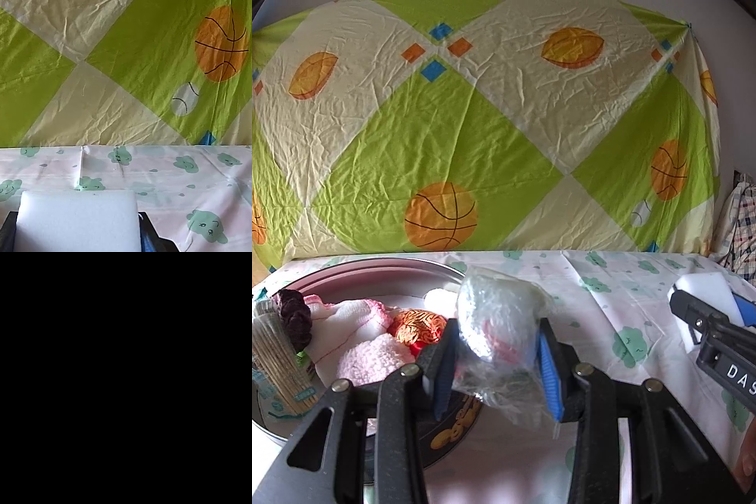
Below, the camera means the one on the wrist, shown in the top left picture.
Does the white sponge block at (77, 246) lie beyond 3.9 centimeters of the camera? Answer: Yes
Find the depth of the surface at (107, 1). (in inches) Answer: 15.5
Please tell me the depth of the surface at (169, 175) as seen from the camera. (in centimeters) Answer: 38.0
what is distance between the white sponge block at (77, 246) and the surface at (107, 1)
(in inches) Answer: 16.1
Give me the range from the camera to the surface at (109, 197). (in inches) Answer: 4.1
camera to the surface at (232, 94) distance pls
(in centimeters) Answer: 49.6
